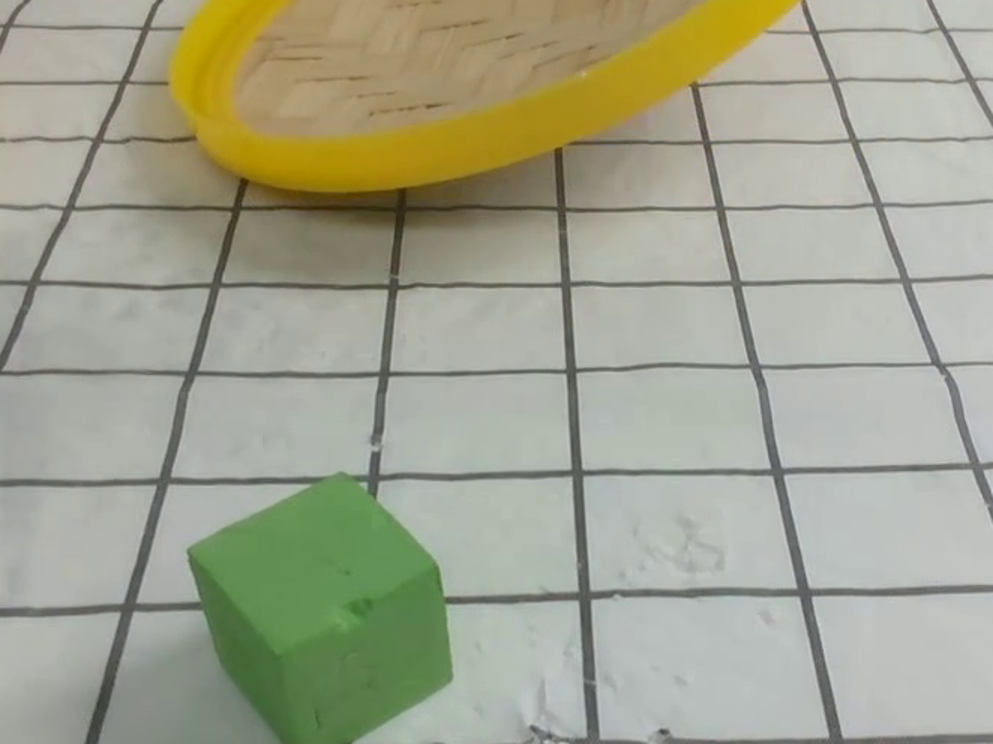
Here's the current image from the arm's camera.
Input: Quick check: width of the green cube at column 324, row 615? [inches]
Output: 1.8 inches.
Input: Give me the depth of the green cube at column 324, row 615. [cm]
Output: 24.2 centimeters.
